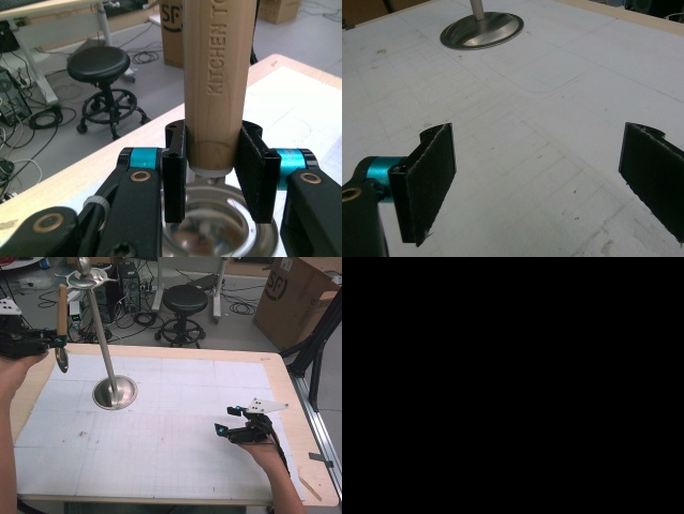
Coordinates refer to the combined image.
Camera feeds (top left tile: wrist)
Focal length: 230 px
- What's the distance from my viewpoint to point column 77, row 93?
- Approximately 1.77 meters.
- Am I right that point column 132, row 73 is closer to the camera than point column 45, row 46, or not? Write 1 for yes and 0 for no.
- 1
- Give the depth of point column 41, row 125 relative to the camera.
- Approximately 1.50 meters.
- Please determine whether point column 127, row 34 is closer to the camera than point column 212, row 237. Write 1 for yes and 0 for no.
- 0
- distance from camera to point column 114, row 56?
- Around 1.22 meters.
